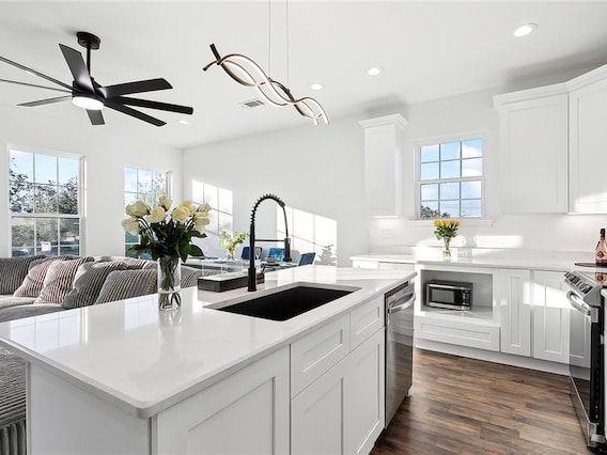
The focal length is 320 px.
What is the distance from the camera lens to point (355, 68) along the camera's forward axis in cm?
319

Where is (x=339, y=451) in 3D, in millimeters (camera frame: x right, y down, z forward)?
(157, 970, 1391)

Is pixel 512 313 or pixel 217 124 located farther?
pixel 217 124

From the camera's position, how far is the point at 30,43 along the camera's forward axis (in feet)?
9.34

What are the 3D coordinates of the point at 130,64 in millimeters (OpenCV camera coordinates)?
(-1647, -1561, 3165)

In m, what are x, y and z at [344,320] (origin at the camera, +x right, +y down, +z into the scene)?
(0.18, 0.41, 1.41)

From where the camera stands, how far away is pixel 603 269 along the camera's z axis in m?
2.36

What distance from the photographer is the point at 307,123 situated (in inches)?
194

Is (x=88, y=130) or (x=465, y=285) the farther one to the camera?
(x=88, y=130)

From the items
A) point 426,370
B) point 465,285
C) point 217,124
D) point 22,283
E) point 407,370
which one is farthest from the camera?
point 217,124

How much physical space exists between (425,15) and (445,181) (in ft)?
6.58

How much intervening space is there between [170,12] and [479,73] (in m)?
2.88

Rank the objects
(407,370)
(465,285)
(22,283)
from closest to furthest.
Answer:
(407,370) → (465,285) → (22,283)

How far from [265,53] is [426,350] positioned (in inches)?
130

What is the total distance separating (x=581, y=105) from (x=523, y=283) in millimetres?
1670

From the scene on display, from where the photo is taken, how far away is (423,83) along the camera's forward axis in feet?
11.4

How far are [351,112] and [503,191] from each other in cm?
220

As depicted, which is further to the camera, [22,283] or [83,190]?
[83,190]

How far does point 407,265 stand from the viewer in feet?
11.1

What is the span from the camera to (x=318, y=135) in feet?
15.8

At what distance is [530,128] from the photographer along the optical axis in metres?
3.05

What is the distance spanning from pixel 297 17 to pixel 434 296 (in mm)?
2867

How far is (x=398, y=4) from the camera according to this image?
225 centimetres
